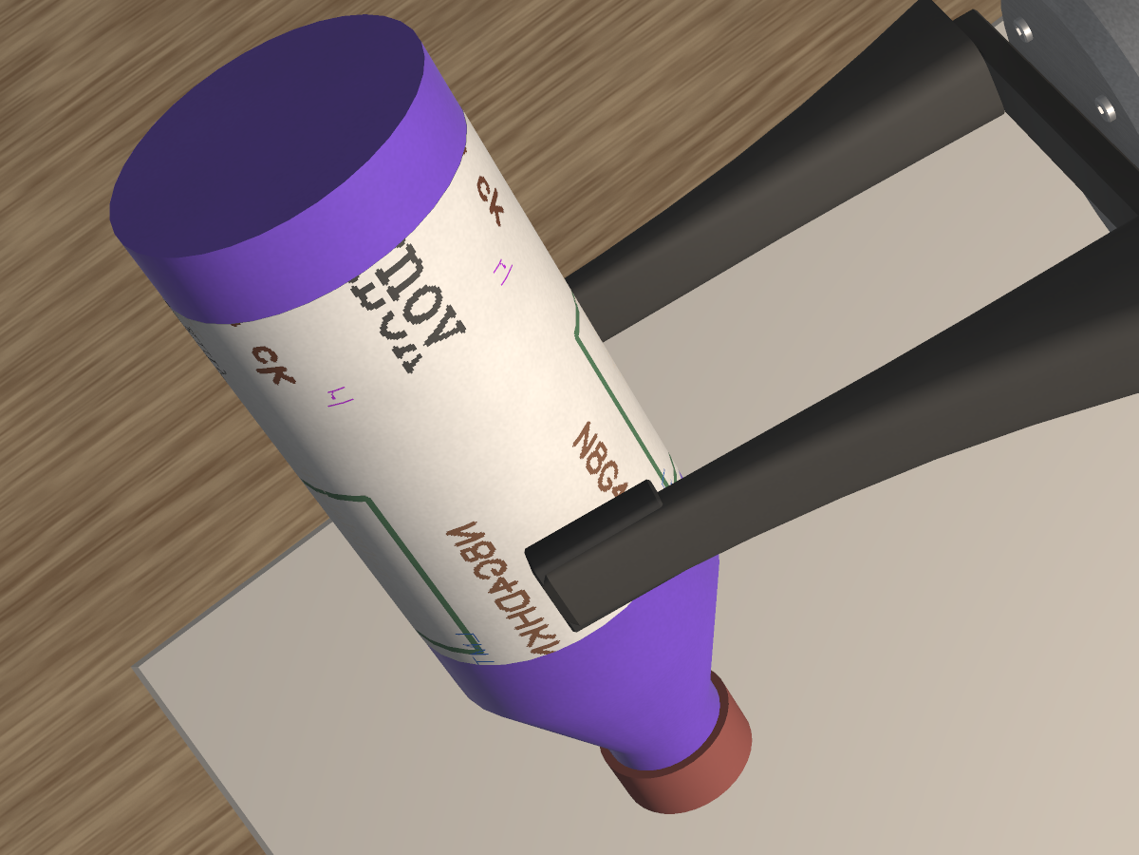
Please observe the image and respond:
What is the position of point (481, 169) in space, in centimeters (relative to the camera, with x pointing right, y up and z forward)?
(-1.5, 4.3, 36.7)

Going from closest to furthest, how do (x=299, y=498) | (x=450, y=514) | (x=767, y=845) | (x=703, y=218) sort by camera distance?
(x=450, y=514), (x=703, y=218), (x=767, y=845), (x=299, y=498)

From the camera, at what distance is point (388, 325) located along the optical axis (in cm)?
35.6

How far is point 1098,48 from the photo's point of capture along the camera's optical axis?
14.88 inches

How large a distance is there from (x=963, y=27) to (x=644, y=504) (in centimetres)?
13.0

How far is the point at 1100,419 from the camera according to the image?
68.9 centimetres

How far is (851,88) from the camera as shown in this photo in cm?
44.2

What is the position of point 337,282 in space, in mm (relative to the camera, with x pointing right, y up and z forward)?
(-37, 23, 349)

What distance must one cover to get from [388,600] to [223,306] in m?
0.334

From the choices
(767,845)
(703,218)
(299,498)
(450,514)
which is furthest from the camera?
(299,498)

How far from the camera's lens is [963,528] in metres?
0.681

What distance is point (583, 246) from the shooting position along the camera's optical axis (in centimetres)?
149.0

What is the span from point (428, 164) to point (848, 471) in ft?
0.299

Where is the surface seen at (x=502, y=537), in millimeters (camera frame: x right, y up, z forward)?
(-12, -19, 387)

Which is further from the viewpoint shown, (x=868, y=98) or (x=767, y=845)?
(x=767, y=845)

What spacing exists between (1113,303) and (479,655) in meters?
0.132

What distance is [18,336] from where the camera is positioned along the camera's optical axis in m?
1.482

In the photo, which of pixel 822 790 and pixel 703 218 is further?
pixel 822 790

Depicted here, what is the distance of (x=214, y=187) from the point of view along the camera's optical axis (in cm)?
35.9

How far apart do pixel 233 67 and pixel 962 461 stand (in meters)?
0.359

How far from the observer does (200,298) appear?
355 millimetres

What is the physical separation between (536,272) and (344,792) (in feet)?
1.066
